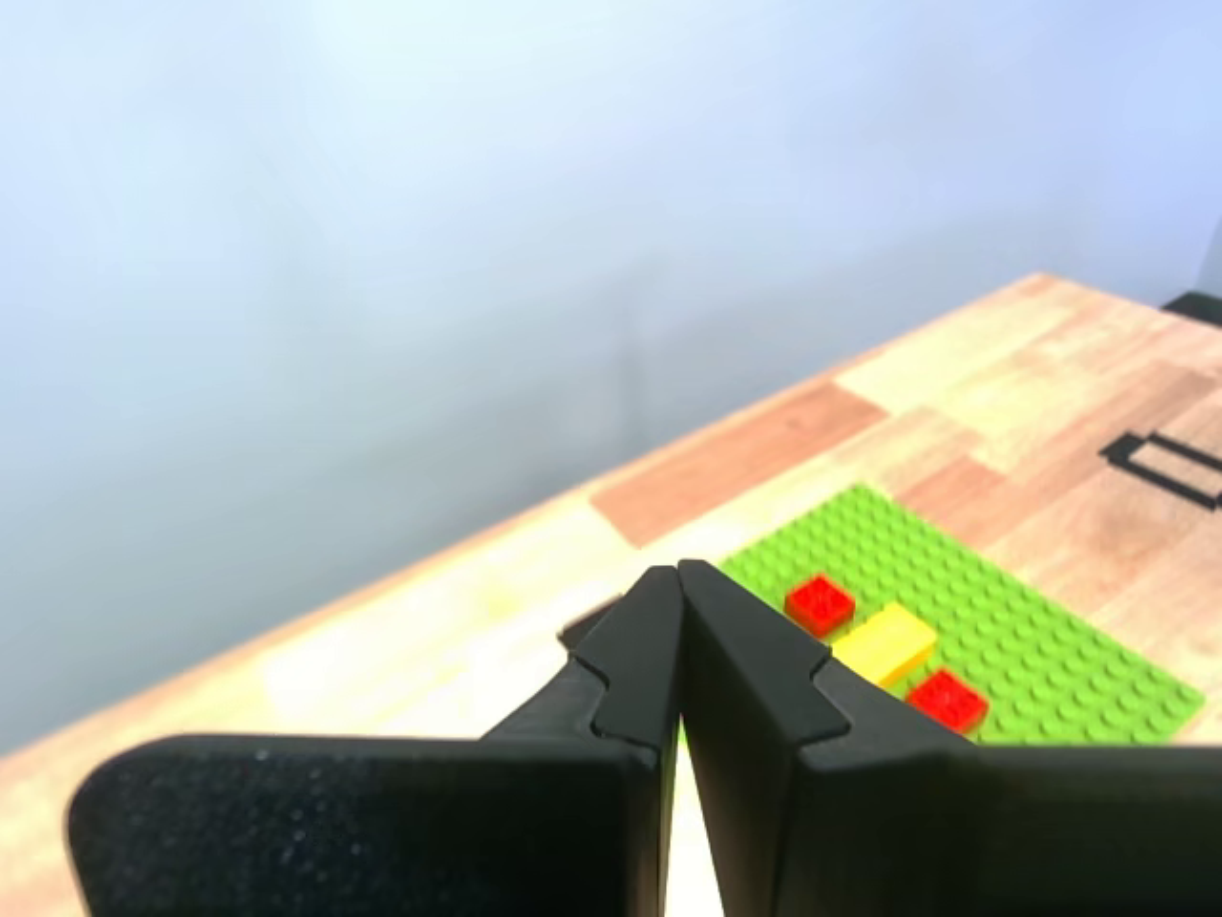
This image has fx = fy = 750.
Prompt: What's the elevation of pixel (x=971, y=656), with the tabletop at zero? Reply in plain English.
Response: Its height is 0.0 cm.

